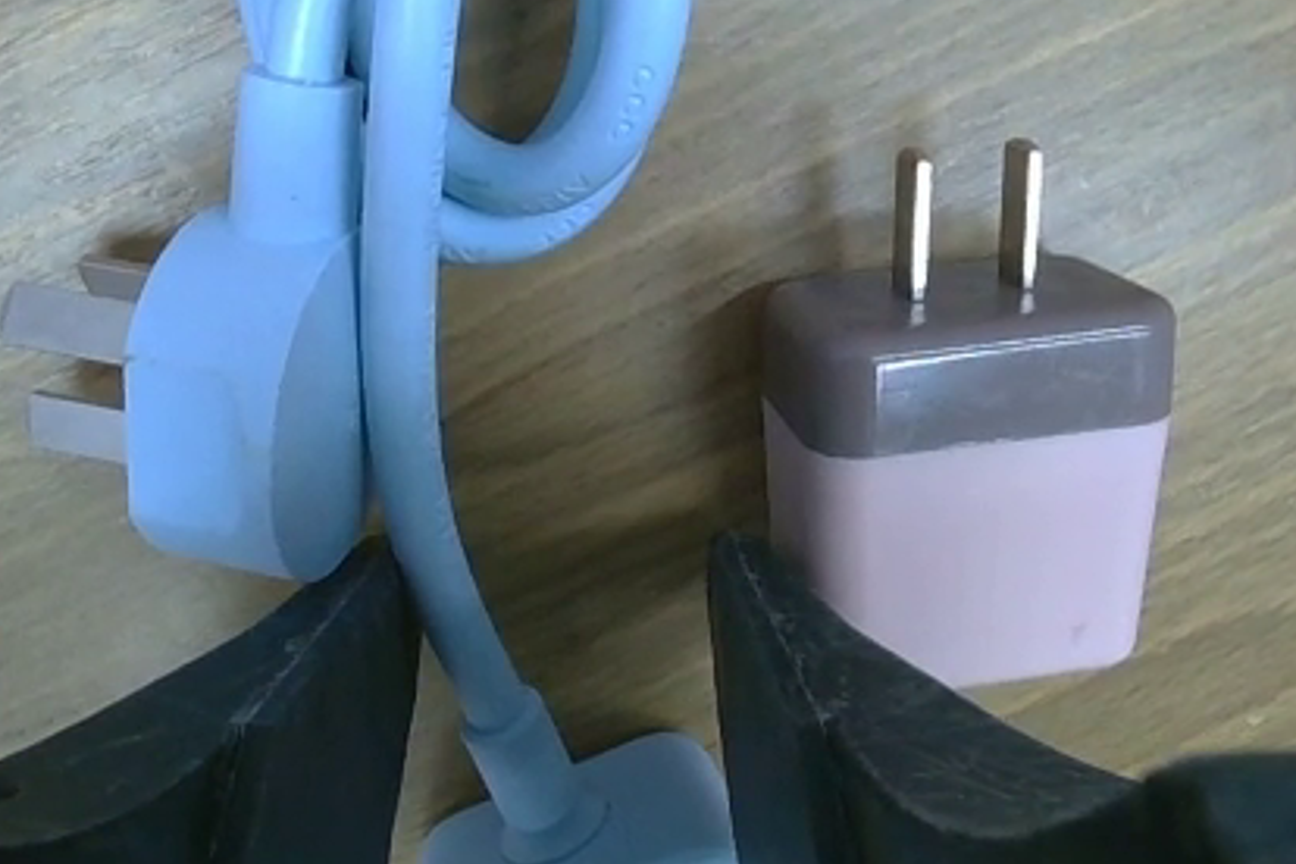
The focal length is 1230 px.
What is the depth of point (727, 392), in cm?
15.2
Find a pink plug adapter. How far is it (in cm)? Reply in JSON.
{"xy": [962, 408], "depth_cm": 12.5}
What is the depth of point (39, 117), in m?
0.129
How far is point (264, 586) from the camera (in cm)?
15.1
